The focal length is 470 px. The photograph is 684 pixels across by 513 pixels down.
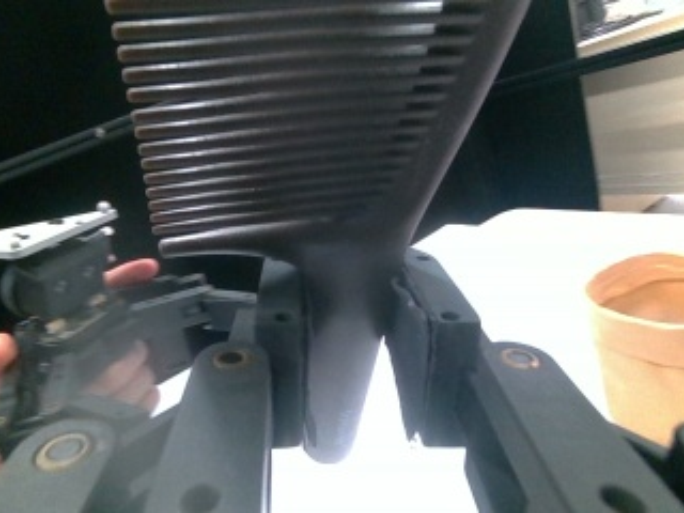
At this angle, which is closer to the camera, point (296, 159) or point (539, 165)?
point (296, 159)

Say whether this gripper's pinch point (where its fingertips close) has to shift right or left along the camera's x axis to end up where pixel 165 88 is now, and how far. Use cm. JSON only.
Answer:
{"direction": "left", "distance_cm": 2.6}

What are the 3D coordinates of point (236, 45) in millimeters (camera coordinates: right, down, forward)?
(-15, -29, 64)

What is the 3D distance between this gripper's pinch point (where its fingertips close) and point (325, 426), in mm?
44

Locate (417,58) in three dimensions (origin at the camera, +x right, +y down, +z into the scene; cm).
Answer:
(1.1, -2.8, 6.7)

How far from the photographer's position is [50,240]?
226 mm

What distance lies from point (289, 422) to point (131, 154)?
122.5cm

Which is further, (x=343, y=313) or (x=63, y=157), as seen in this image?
(x=63, y=157)

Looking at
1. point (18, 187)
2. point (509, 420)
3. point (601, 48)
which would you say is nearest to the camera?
point (509, 420)

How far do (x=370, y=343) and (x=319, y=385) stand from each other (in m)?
0.022

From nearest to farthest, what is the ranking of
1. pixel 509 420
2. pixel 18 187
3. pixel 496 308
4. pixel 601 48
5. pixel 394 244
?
1. pixel 509 420
2. pixel 394 244
3. pixel 496 308
4. pixel 18 187
5. pixel 601 48

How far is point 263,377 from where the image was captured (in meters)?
0.064

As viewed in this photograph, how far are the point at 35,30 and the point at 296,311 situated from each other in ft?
4.205

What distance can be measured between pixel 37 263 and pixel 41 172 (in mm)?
1028

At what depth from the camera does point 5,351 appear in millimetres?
221

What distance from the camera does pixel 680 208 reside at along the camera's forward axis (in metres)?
1.788

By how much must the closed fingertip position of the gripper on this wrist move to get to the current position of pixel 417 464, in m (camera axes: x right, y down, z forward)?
(0.043, 0.114, 0.158)

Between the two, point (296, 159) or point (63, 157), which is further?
point (63, 157)

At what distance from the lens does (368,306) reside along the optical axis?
9.3cm

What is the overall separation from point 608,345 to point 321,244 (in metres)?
0.185

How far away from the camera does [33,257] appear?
22.6 cm

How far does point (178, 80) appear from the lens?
66mm

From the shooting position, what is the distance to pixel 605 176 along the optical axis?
1.603 meters

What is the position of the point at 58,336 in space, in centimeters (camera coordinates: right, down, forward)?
(-14.4, 4.1, 22.5)

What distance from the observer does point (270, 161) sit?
0.074 metres

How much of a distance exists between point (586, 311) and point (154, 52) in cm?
22.0

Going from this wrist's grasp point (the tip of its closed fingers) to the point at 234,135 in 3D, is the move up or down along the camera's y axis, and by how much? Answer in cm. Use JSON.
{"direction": "up", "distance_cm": 2.5}
